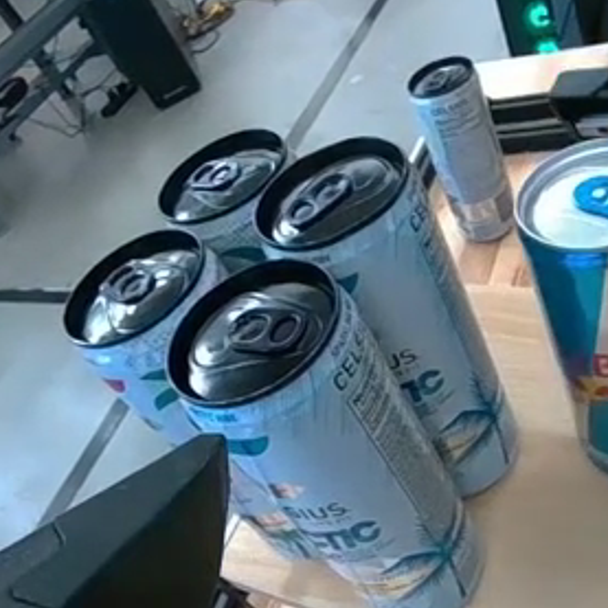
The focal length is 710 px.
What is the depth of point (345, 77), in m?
2.985
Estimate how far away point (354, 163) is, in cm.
23.4
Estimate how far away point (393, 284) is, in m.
0.221
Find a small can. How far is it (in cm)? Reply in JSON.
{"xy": [448, 106], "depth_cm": 55.2}
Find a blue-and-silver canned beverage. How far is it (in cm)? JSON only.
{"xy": [606, 207], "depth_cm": 21.2}
